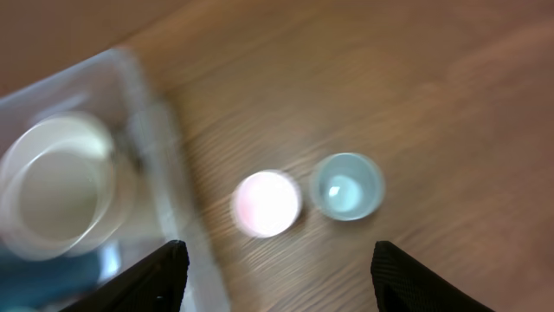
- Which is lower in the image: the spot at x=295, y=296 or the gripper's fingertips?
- The spot at x=295, y=296.
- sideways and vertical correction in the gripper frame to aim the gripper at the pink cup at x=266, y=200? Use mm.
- 12 mm to the left, 120 mm down.
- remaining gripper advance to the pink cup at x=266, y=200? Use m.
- Approximately 0.214 m.
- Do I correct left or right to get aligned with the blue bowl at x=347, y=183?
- Right.
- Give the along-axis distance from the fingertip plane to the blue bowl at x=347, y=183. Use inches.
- Approximately 10.9 in.
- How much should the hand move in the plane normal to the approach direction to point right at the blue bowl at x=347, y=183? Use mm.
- 102 mm to the right, 132 mm down.
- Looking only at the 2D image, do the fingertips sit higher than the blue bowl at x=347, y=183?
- No.
